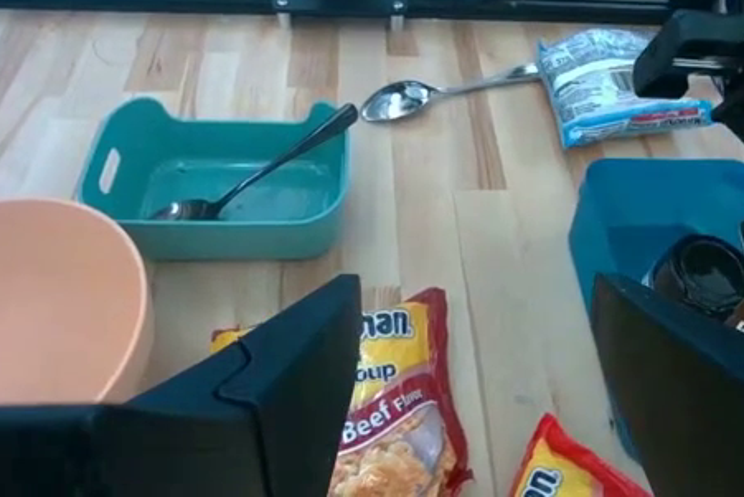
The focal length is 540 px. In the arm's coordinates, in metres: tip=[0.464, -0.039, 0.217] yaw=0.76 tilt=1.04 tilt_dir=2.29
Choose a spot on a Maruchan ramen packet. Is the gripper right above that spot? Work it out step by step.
Maruchan ramen packet: at (403, 448)
Spot straight below the gripper: below the picture
Offset right in the picture: about -0.015 m
Offset up in the picture: about 0.018 m
Picture right, in the arm's axes = (cos(yaw), sin(yaw)) = (cos(0.76), sin(0.76)) = (0.725, 0.689)
Picture up, in the arm's axes = (-sin(yaw), cos(yaw)) = (-0.689, 0.725)
Move = offset right * picture right + offset up * picture up = -0.015 * (0.725, 0.689) + 0.018 * (-0.689, 0.725) = (-0.023, 0.003) m
Target = tip + move = (0.464, -0.039) + (-0.023, 0.003) = (0.441, -0.036) m
Distance to move = sqrt((-0.023)^2 + 0.003^2) = 0.023 m
Lined up (within 0.02 m)? 0.023 >= 0.02, so no
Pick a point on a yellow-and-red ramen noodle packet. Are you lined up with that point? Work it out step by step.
Yellow-and-red ramen noodle packet: at (563, 471)
Spot straight below the gripper: below the picture
Offset right in the picture: about 0.067 m
Offset up in the picture: about 0.014 m
Picture right, in the arm's axes = (cos(yaw), sin(yaw)) = (cos(0.76), sin(0.76)) = (0.725, 0.689)
Picture up, in the arm's axes = (-sin(yaw), cos(yaw)) = (-0.689, 0.725)
Move = offset right * picture right + offset up * picture up = 0.067 * (0.725, 0.689) + 0.014 * (-0.689, 0.725) = (0.039, 0.056) m
Target = tip + move = (0.464, -0.039) + (0.039, 0.056) = (0.503, 0.017) m
Distance to move = sqrt(0.039^2 + 0.056^2) = 0.068 m
Lined up (within 0.02 m)? 0.068 >= 0.02, so no
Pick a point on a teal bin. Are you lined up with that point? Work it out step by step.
Teal bin: at (164, 159)
Spot straight below the gripper: below the picture
Offset right in the picture: about -0.196 m
Offset up in the picture: about 0.214 m
Picture right, in the arm's axes = (cos(yaw), sin(yaw)) = (cos(0.76), sin(0.76)) = (0.725, 0.689)
Picture up, in the arm's axes = (-sin(yaw), cos(yaw)) = (-0.689, 0.725)
Move = offset right * picture right + offset up * picture up = -0.196 * (0.725, 0.689) + 0.214 * (-0.689, 0.725) = (-0.290, 0.020) m
Target = tip + move = (0.464, -0.039) + (-0.290, 0.020) = (0.174, -0.019) m
Distance to move = sqrt((-0.290)^2 + 0.020^2) = 0.291 m
Lined up (within 0.02 m)? 0.291 >= 0.02, so no
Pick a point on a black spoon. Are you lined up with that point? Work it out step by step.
Black spoon: at (197, 208)
Spot straight below the gripper: below the picture
Offset right in the picture: about -0.161 m
Offset up in the picture: about 0.172 m
Picture right, in the arm's axes = (cos(yaw), sin(yaw)) = (cos(0.76), sin(0.76)) = (0.725, 0.689)
Picture up, in the arm's axes = (-sin(yaw), cos(yaw)) = (-0.689, 0.725)
Move = offset right * picture right + offset up * picture up = -0.161 * (0.725, 0.689) + 0.172 * (-0.689, 0.725) = (-0.235, 0.014) m
Target = tip + move = (0.464, -0.039) + (-0.235, 0.014) = (0.229, -0.025) m
Distance to move = sqrt((-0.235)^2 + 0.014^2) = 0.235 m
Lined up (within 0.02 m)? 0.235 >= 0.02, so no
